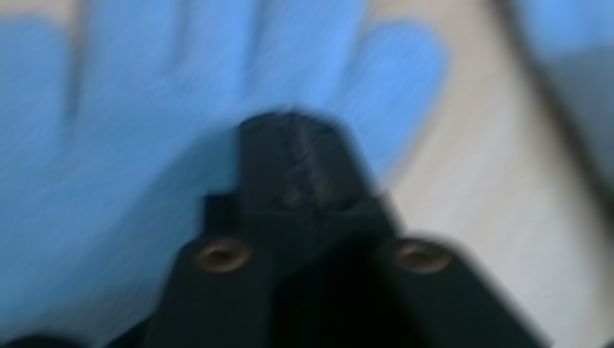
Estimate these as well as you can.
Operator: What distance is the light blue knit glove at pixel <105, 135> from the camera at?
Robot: About 11.0 centimetres.
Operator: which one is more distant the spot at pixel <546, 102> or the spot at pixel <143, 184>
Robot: The more distant is the spot at pixel <546, 102>.
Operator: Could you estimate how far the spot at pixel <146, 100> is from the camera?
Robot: I'd say 11.4 centimetres.
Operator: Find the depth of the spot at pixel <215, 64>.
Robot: 11.9 centimetres, roughly.
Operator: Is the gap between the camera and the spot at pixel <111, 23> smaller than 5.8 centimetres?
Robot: no
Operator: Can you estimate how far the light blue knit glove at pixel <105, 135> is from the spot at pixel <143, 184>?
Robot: Somewhere around 1.2 centimetres.
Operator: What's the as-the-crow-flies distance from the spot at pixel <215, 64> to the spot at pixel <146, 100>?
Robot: Looks like 1.6 centimetres.
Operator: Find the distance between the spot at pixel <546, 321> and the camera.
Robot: Somewhere near 12.8 centimetres.
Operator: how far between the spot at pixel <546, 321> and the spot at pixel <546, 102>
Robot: Around 4.9 centimetres.
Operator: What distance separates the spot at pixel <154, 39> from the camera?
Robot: Its depth is about 11.7 centimetres.
